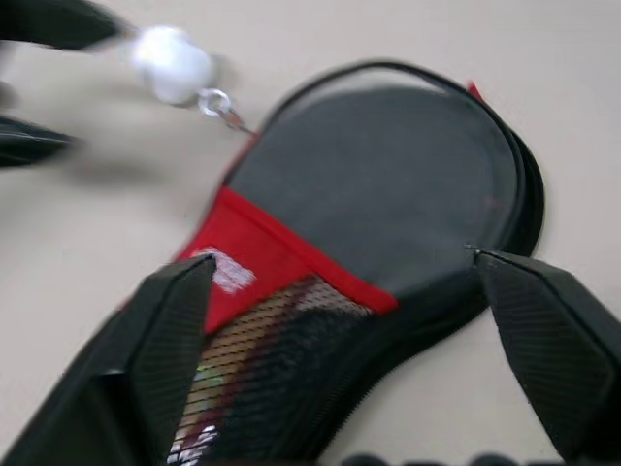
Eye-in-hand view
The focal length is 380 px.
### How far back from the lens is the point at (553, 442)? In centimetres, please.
7

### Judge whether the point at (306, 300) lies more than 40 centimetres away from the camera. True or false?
False

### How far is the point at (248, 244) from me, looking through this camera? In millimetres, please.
218

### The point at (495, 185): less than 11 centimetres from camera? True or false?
False

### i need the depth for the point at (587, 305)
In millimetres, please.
68

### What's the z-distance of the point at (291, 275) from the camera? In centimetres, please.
21

